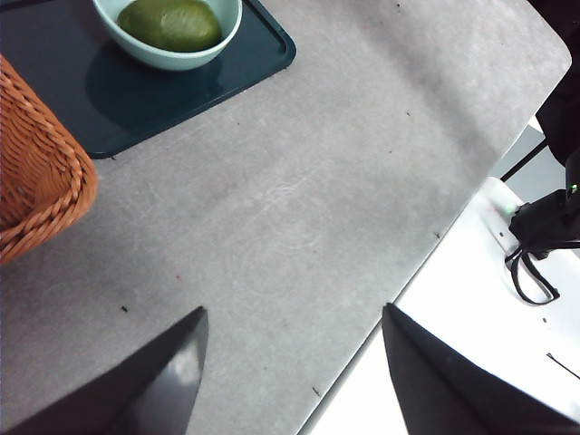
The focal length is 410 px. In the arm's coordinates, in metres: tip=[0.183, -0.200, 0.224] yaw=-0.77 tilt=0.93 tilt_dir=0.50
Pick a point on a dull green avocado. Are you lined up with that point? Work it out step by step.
Dull green avocado: pixel (184, 26)
Where the gripper would land if it went straight down: (193, 395)
Error right in the image ~ -0.052 m
Error up in the image ~ 0.280 m
Image right, in the arm's axes = (cos(yaw), sin(yaw)) = (cos(-0.77), sin(-0.77)) = (0.718, -0.696)
Image up, in the arm's axes = (-sin(yaw), cos(yaw)) = (0.696, 0.718)
Move = error right * image right + error up * image up = -0.052 * (0.718, -0.696) + 0.280 * (0.696, 0.718) = (0.158, 0.237) m
Goal = tip + move = (0.183, -0.200) + (0.158, 0.237) = (0.341, 0.037) m
Length of the move = sqrt(0.158**2 + 0.237**2) = 0.285 m
Lined up (within 0.02 m)? 0.285 >= 0.02, so no
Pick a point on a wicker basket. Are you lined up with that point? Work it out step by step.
Wicker basket: pixel (47, 172)
Where the gripper would land if it went straight down: (193, 395)
Error right in the image ~ -0.117 m
Error up in the image ~ 0.123 m
Image right, in the arm's axes = (cos(yaw), sin(yaw)) = (cos(-0.77), sin(-0.77)) = (0.718, -0.696)
Image up, in the arm's axes = (-sin(yaw), cos(yaw)) = (0.696, 0.718)
Move = error right * image right + error up * image up = -0.117 * (0.718, -0.696) + 0.123 * (0.696, 0.718) = (0.002, 0.170) m
Goal = tip + move = (0.183, -0.200) + (0.002, 0.170) = (0.185, -0.030) m
Length of the move = sqrt(0.002**2 + 0.170**2) = 0.170 m
Lined up (within 0.02 m)? 0.170 >= 0.02, so no
